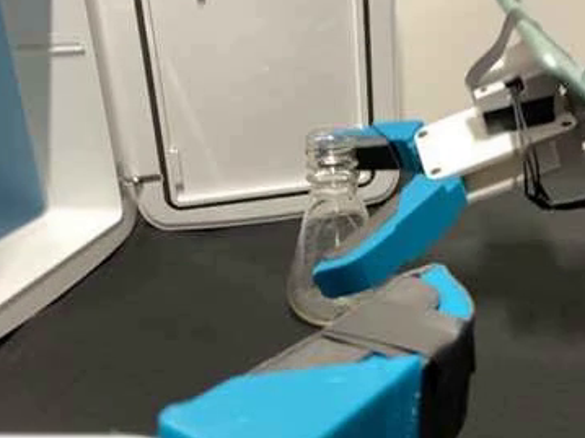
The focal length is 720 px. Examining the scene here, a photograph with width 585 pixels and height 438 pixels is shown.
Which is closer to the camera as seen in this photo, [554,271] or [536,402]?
[536,402]

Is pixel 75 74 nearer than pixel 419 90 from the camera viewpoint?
Yes

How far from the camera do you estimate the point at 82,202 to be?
0.709 meters

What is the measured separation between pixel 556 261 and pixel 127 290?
1.150 feet

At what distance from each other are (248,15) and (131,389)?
0.361m

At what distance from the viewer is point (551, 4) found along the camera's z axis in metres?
0.805

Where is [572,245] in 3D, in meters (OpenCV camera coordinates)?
(0.237, 0.022, 0.607)

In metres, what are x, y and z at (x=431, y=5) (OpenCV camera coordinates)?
(0.160, -0.247, 0.834)

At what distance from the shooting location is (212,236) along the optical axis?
700 mm

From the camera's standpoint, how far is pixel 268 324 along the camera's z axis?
0.529 metres

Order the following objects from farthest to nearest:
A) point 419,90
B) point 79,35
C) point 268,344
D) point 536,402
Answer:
point 419,90 > point 79,35 > point 268,344 > point 536,402

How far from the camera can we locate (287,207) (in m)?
0.722

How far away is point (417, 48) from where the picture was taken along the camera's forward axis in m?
0.853

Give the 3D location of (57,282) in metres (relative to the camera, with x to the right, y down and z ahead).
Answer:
(-0.188, 0.051, 0.601)

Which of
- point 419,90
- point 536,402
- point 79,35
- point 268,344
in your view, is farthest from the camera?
point 419,90

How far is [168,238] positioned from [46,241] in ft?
0.360

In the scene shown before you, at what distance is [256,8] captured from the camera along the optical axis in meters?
0.667

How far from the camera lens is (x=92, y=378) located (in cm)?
48.4

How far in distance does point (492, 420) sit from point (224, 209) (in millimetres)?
379

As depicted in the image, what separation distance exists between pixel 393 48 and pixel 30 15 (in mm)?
330

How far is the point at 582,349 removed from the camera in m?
0.460

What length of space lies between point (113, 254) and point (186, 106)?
15.3 cm

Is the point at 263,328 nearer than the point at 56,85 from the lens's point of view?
Yes
